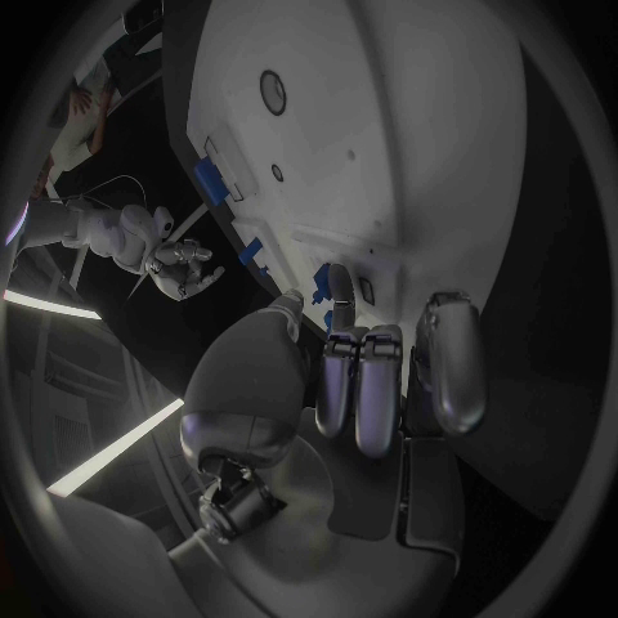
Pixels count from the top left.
Prompt: How far apart are the point at (407, 232) and the point at (393, 307) in real space, point to point in inches?
Response: approximately 1.9 in

Prompt: Is the point at (393, 307) nearer than 2 in to the camera or not? Return a boolean.
Response: false

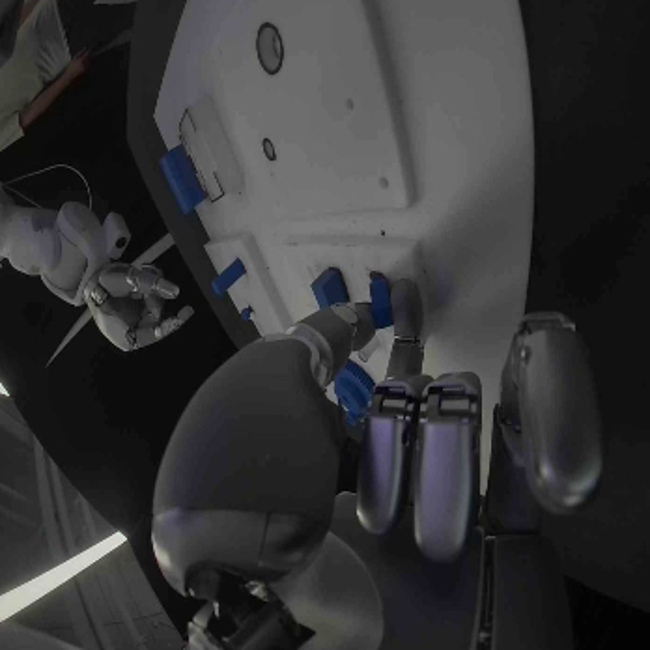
Prompt: How far apart are the point at (404, 198) and the point at (290, 139) in real space, point to point in inches?
Response: approximately 2.8 in

Prompt: Is the point at (404, 198) nearer than 6 in to the camera or not? Return a boolean.
Response: true

